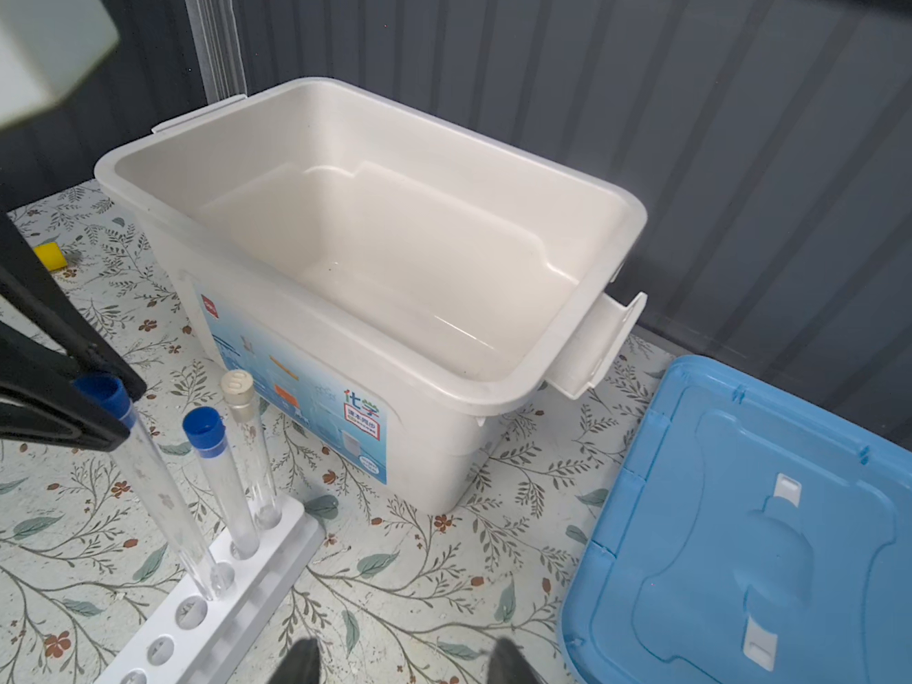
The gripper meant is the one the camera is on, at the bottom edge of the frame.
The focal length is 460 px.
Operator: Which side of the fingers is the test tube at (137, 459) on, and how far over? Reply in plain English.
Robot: To line the gripper up with the test tube at (137, 459), it needs to move 10 centimeters to the left.
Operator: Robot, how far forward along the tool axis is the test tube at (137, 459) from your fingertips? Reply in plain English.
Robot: Moving straight along its axis, the tool tip reaches the level of the test tube at (137, 459) after 8 centimeters.
